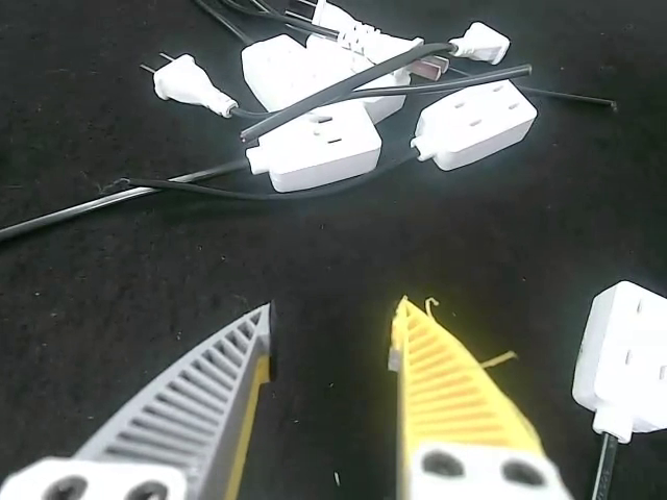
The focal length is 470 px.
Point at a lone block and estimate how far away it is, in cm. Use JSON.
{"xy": [630, 359], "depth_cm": 16.5}
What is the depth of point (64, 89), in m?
0.226
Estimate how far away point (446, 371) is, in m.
0.108
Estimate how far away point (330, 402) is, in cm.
16.7
